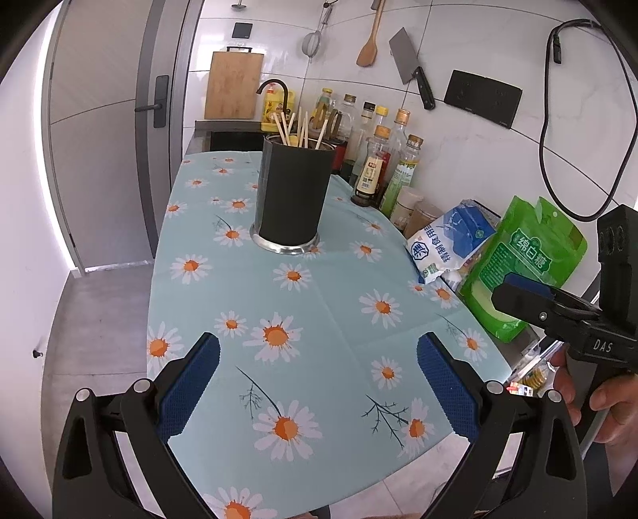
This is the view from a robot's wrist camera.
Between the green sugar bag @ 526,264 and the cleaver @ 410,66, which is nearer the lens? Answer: the green sugar bag
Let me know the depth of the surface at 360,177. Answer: roughly 54.6 cm
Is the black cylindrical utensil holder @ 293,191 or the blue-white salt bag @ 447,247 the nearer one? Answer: the black cylindrical utensil holder
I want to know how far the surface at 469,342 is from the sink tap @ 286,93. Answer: roughly 114.8 cm
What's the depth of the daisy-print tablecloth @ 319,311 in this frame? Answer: roughly 30.8 cm
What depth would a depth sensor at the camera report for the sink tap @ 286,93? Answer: roughly 91.1 cm
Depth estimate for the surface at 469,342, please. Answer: roughly 31.3 cm
